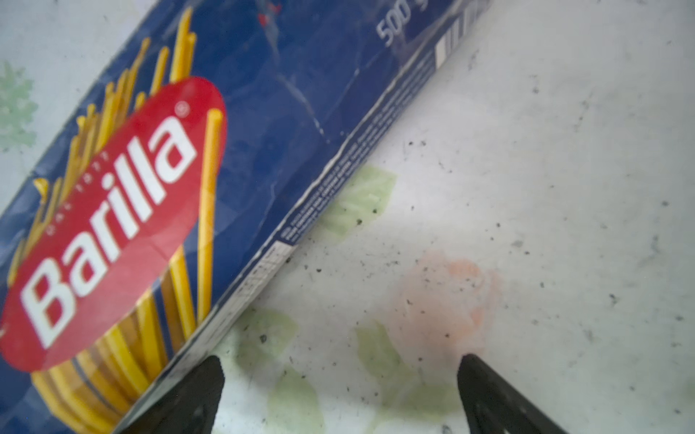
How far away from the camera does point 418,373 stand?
0.337 feet

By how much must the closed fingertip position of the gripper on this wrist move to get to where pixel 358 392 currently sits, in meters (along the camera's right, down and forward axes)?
(0.009, 0.015, 0.010)

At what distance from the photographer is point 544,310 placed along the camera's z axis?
0.328 feet

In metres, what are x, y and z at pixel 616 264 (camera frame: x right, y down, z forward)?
(0.112, 0.013, 0.098)

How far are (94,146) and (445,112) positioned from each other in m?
0.12

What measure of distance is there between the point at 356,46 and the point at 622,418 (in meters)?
0.17

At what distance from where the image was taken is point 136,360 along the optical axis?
6.4cm

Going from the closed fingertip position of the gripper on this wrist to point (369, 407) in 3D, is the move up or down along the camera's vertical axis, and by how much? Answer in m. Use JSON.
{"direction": "down", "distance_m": 0.021}

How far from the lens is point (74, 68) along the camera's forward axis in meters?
0.10

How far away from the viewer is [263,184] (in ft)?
0.21

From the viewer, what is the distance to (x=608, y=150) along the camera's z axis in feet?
0.32

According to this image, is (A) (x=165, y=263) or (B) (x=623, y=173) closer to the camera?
(A) (x=165, y=263)

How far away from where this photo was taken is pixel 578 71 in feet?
0.32

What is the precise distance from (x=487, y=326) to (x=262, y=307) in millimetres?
95

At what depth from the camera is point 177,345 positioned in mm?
68

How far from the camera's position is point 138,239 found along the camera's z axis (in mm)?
59

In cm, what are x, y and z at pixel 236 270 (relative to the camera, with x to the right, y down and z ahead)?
(-2.9, 1.1, 6.7)

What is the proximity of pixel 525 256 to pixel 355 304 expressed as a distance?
0.07 m

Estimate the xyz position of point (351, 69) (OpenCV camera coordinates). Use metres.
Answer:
(0.003, -0.039, 0.063)

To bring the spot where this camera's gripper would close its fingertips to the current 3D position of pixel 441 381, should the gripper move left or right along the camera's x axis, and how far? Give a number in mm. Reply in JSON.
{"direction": "right", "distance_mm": 44}

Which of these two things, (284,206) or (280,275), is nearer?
(284,206)

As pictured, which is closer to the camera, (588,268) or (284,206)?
(284,206)

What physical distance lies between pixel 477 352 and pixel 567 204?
0.221ft

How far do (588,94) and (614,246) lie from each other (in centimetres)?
5.8

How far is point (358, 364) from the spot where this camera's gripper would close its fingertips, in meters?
0.01
